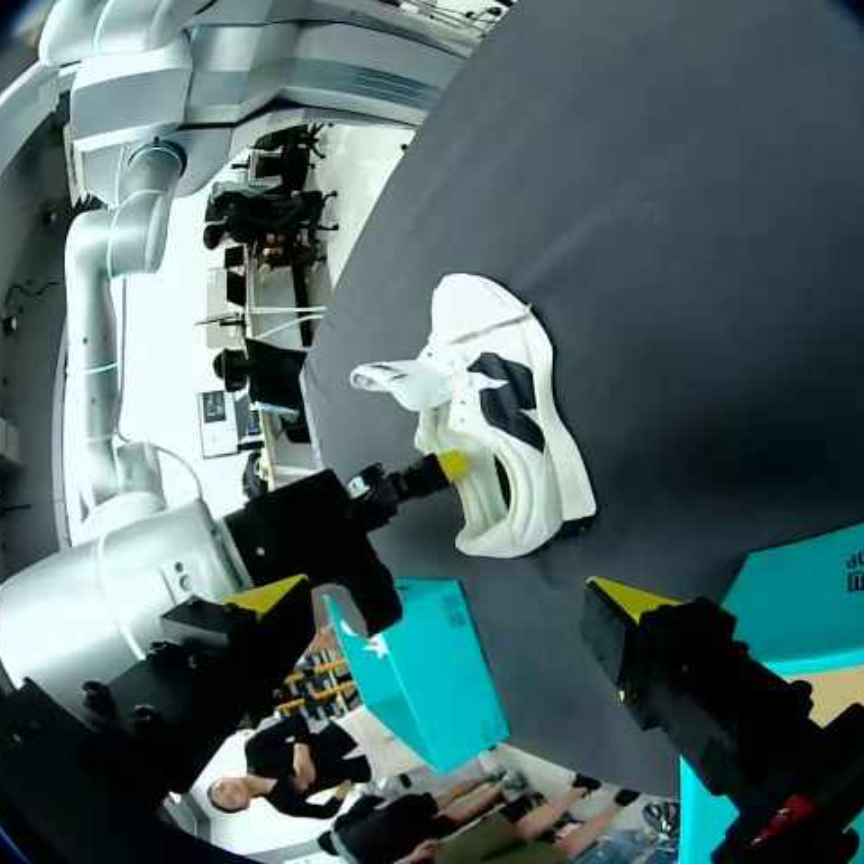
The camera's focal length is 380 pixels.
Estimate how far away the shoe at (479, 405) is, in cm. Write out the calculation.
Real size ≈ 21.4 cm
Opposite edges: (432, 332), (559, 529)
Apparent size = √((559 - 432)² + (529 - 332)²) = 234 px
Distance = focal length × real size / apparent size = 380 × 21.4 / 234 = 34.8 cm
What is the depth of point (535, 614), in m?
0.409
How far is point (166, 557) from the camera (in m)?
0.152
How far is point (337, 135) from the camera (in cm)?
271.6
